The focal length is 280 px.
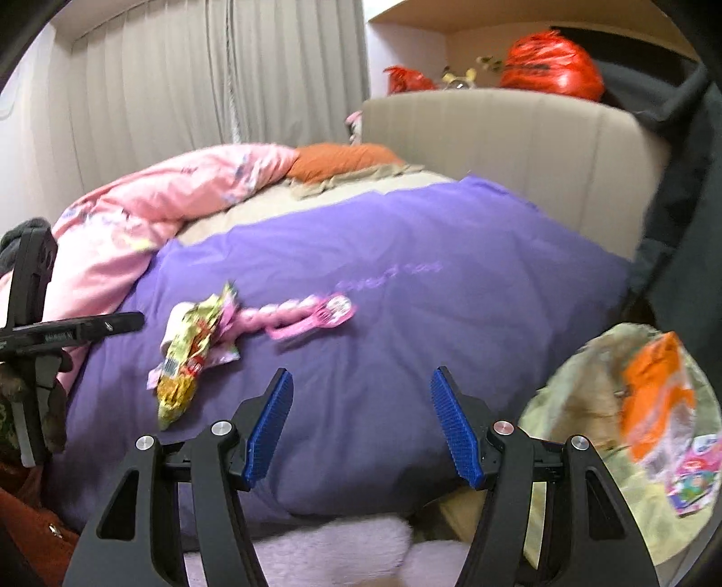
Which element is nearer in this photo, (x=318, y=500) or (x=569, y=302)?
(x=318, y=500)

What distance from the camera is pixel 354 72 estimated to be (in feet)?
5.573

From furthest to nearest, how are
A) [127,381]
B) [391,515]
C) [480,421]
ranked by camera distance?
[127,381]
[391,515]
[480,421]

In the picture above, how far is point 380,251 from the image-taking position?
1.488ft

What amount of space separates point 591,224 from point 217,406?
767 mm

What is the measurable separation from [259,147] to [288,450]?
3.286 feet

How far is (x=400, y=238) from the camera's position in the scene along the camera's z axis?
48.6cm

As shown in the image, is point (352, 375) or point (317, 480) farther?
point (352, 375)

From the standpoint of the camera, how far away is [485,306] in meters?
0.316

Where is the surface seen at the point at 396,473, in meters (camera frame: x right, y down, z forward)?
(0.027, 0.134, 0.190)

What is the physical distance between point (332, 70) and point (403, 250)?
2139mm

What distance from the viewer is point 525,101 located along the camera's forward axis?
19.73 inches

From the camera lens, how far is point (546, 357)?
0.813 feet

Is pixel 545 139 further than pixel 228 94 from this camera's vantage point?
No

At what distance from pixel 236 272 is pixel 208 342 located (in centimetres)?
20.5

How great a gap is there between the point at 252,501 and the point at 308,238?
44.4 centimetres

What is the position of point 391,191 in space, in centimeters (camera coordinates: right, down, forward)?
(8.5, -32.0, 75.1)

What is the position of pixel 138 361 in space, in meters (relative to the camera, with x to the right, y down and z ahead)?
(-0.297, 0.077, 0.279)

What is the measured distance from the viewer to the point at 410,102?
92.4 cm

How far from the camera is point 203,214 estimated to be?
0.723 meters

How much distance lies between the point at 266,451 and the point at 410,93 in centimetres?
128.2

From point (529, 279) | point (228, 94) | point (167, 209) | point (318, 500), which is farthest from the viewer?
point (228, 94)

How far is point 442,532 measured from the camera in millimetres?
319
